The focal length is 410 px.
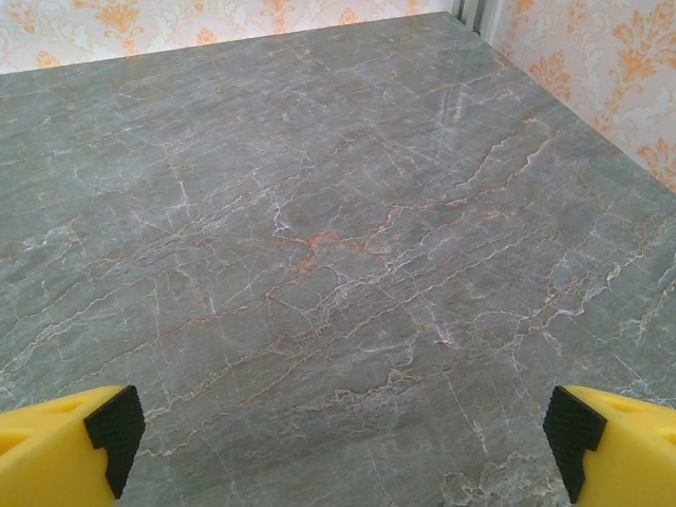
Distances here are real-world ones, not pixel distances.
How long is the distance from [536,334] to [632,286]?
0.059m

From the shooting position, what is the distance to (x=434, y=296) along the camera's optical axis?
7.62 inches

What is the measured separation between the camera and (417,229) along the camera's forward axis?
221mm

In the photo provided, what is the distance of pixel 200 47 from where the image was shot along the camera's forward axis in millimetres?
370

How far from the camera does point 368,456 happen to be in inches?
5.86

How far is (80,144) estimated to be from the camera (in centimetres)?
27.5

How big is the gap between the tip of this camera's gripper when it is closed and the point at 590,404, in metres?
0.050

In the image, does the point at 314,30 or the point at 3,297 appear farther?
the point at 314,30

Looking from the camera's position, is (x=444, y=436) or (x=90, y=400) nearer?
(x=90, y=400)

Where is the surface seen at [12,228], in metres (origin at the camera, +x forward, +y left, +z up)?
(0.225, 0.182, 0.012)

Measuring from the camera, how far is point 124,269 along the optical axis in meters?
0.206

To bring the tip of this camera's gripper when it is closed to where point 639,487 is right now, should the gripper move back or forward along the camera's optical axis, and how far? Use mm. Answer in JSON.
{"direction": "back", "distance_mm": 27}

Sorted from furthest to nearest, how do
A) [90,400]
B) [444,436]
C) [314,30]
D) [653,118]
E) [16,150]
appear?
[314,30] > [653,118] > [16,150] > [444,436] > [90,400]

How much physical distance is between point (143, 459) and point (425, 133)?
0.240 meters

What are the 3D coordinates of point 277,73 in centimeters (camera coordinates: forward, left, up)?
(33.5, 5.3, 14.4)

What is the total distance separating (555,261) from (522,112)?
14.0 cm

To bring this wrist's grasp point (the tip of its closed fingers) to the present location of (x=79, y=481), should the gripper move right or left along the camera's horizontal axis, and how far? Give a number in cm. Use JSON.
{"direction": "left", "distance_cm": 4.7}

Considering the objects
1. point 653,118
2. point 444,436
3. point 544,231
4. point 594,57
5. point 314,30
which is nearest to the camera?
point 444,436

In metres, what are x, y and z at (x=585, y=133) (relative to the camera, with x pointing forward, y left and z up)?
(0.278, -0.165, 0.079)

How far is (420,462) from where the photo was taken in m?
0.147

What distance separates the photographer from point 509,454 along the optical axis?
5.85 inches

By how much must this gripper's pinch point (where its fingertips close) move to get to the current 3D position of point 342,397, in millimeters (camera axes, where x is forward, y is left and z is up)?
(70, 0, -23)

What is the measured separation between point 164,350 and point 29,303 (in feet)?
0.247

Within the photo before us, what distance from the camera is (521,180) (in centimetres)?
24.7

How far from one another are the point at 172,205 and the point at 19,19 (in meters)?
0.256

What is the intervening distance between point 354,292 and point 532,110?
20.6 centimetres

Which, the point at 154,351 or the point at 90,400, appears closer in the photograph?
the point at 90,400
